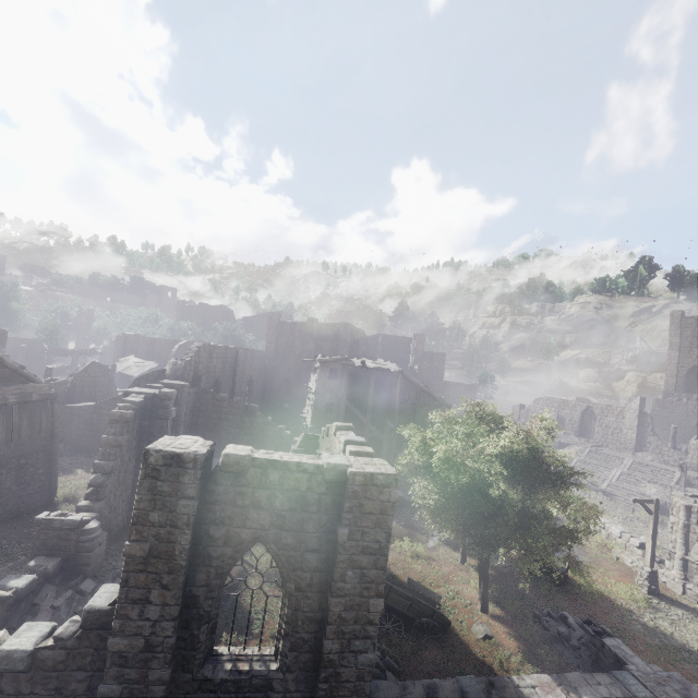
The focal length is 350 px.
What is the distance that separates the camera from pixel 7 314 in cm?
5631

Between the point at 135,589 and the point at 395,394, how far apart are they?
76.8 ft

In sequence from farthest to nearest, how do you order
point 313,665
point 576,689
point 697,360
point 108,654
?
point 697,360
point 576,689
point 313,665
point 108,654

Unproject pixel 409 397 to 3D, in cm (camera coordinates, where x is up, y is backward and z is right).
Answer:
(-442, -3180, 551)

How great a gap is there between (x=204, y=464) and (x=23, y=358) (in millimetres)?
46893

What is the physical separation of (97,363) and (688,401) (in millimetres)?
69166

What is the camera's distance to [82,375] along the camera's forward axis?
92.2ft

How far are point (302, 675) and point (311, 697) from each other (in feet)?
1.97

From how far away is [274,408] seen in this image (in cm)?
4403

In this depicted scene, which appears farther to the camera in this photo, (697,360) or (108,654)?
(697,360)

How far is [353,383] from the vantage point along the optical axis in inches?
1222

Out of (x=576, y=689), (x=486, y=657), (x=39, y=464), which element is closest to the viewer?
(x=576, y=689)

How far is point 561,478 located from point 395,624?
28.2 feet

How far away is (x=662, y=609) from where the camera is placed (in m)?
16.9

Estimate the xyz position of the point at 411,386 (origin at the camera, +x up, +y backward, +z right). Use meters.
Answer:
(-3.44, -31.88, 5.73)

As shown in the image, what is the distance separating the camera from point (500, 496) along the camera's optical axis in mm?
12680

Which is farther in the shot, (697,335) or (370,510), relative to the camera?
(697,335)

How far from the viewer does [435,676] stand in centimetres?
1064

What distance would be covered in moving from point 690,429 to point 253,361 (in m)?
56.6

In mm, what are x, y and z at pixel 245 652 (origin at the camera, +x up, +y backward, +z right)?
(-7486, -8602, -2540)

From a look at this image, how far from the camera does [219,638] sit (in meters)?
11.0

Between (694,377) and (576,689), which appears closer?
(576,689)

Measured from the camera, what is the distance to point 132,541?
7.67 metres
